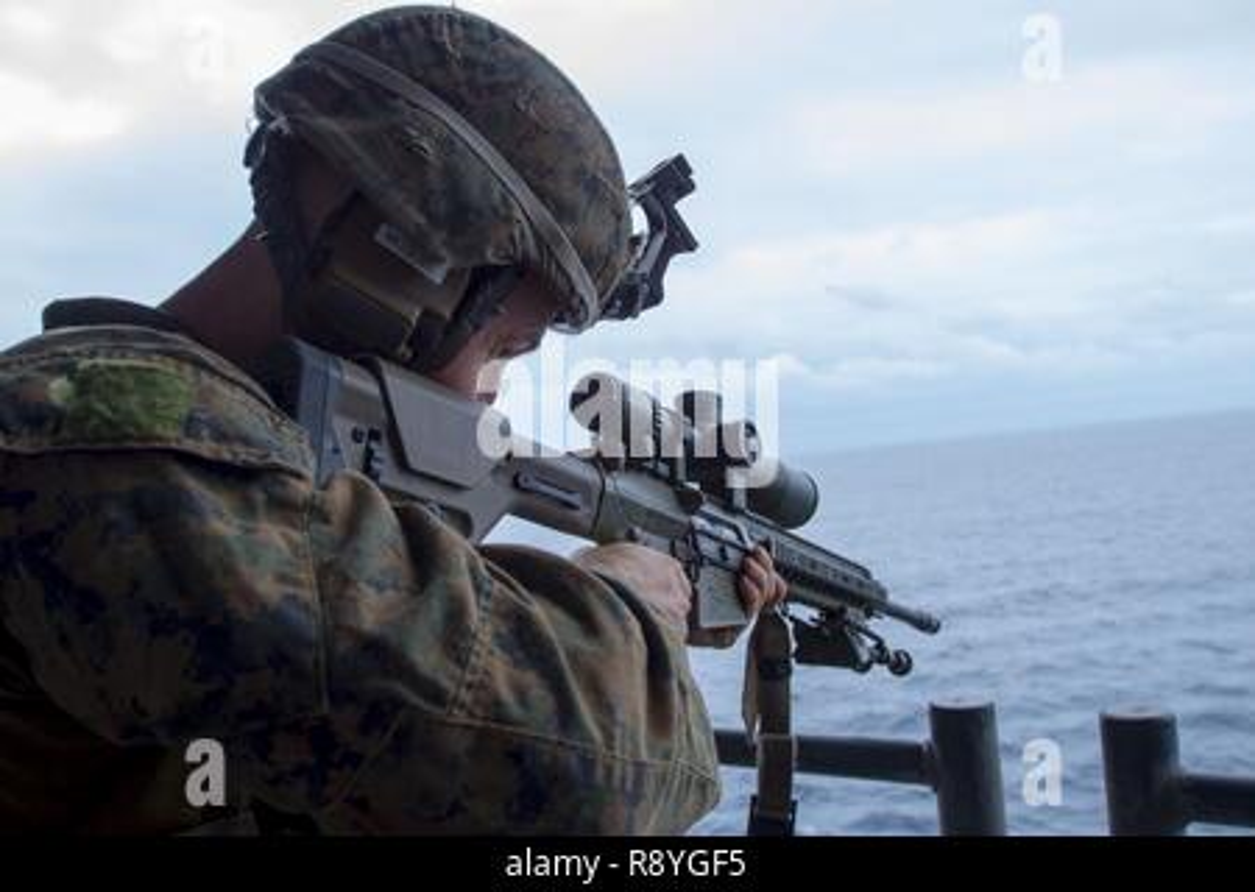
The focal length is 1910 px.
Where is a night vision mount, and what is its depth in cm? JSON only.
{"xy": [653, 238], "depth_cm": 133.7}
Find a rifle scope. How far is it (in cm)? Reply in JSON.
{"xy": [693, 447], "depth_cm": 153.9}
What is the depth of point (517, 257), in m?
0.98
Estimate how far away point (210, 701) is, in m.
0.81
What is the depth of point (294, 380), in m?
0.96
